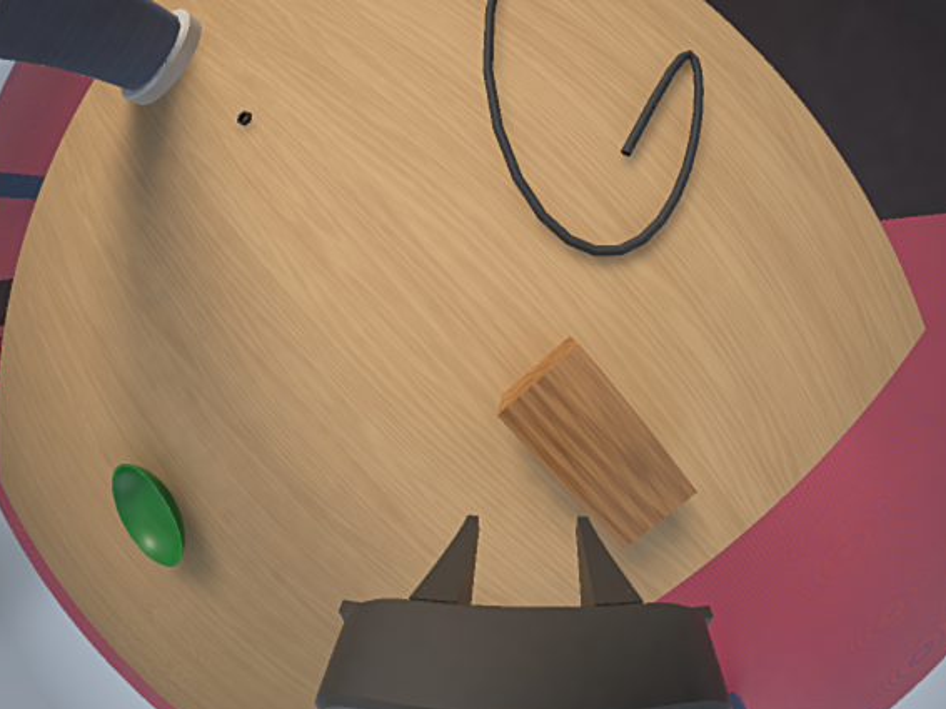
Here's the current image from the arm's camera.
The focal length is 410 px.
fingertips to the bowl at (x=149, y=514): 365 mm.
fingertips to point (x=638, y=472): 63 mm.
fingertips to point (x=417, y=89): 243 mm.
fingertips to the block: 51 mm.
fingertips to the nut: 309 mm.
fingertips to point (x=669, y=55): 278 mm.
